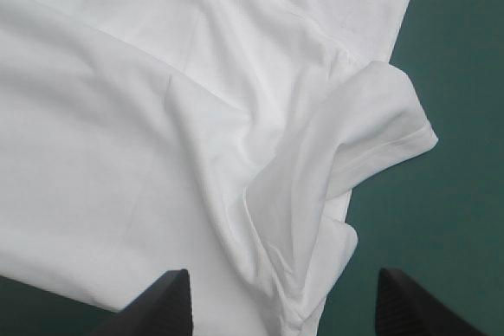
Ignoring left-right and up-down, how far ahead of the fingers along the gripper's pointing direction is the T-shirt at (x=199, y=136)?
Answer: 7.6 in
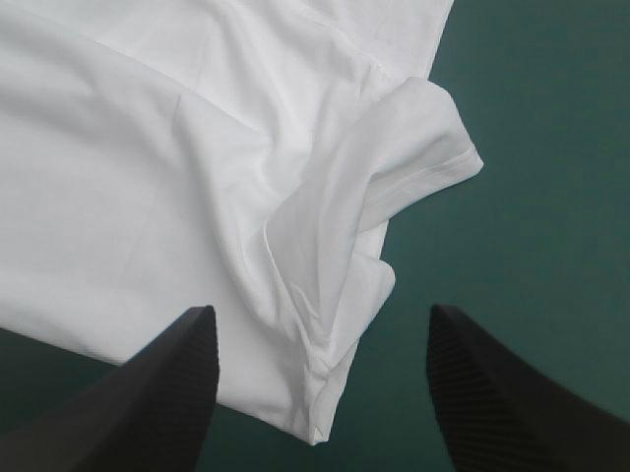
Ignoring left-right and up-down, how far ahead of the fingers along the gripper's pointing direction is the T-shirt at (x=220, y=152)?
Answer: 7.7 in
